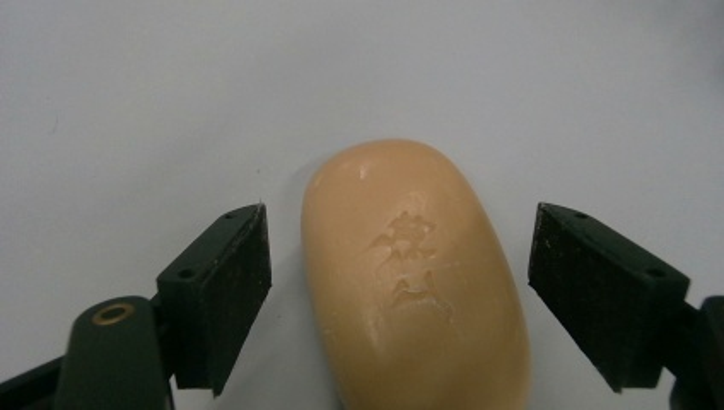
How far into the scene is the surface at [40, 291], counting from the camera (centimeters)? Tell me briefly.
Maybe 11.6 cm.
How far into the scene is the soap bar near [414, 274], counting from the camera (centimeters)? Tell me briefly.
Maybe 9.7 cm.
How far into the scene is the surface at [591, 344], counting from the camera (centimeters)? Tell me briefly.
Maybe 7.6 cm.
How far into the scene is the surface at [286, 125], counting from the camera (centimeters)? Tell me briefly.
Maybe 14.3 cm.
